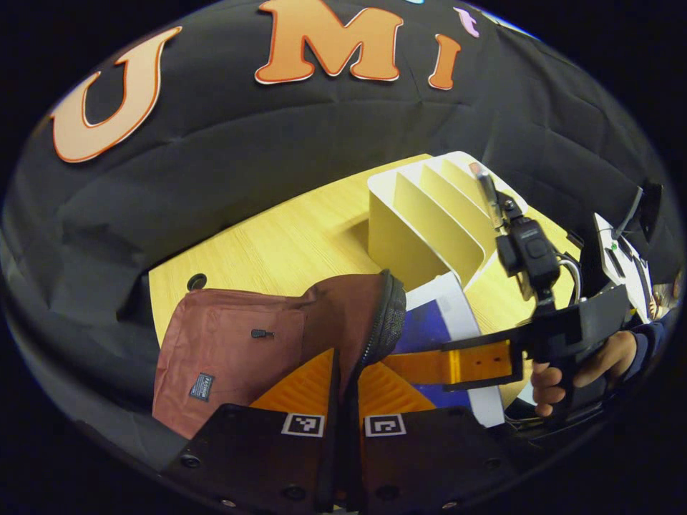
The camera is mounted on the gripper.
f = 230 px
Q1. Can you tell me which is farther away, the surface at (415, 395) or the surface at (461, 142)?
Options: the surface at (461, 142) | the surface at (415, 395)
A1. the surface at (461, 142)

Q2. Range to the surface at (329, 219)?
Options: 13 cm | 60 cm | 129 cm | 28 cm
A2. 60 cm

Q3. Depth to the surface at (235, 197), please.
Options: 35 cm | 24 cm | 17 cm | 50 cm
A3. 50 cm

Q4. the depth at the surface at (189, 152)?
Options: 47 cm | 68 cm | 23 cm | 33 cm
A4. 33 cm

Q5. How far back from the lens is the surface at (186, 299)?
Options: 15 cm | 31 cm
A5. 31 cm

Q6. The surface at (187, 254) is how far from the camera?
Options: 155 cm | 75 cm | 52 cm | 108 cm
A6. 52 cm

Q7. how far is it the surface at (186, 299) to the surface at (329, 219)
Options: 68 cm | 41 cm | 15 cm | 25 cm
A7. 41 cm

